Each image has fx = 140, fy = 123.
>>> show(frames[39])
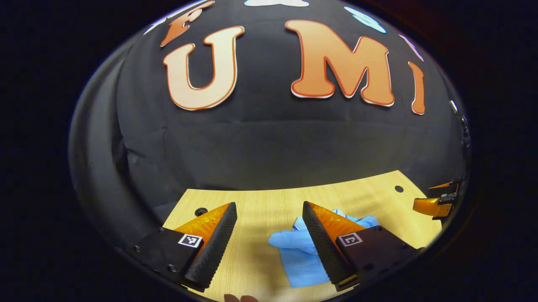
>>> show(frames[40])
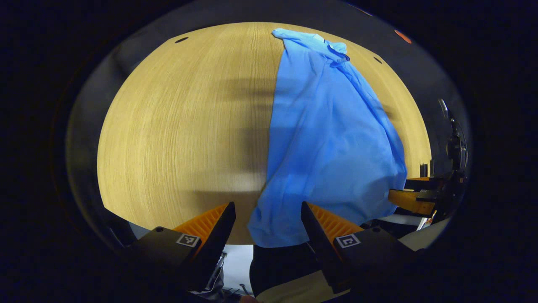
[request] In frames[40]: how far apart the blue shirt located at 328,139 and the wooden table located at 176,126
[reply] 24.2 cm
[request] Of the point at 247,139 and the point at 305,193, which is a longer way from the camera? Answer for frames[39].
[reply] the point at 305,193
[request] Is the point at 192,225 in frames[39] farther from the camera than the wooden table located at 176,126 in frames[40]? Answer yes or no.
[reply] no
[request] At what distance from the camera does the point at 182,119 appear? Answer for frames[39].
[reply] 39.8 cm
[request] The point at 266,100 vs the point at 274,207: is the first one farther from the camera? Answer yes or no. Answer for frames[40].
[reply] yes
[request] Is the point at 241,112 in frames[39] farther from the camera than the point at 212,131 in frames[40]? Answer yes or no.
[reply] yes
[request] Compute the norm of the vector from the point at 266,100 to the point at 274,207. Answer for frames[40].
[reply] 18.2 cm
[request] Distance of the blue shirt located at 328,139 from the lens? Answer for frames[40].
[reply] 19.4 cm
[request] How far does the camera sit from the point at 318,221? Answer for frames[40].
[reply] 10.1 cm
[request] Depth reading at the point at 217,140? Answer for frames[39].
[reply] 43.0 cm
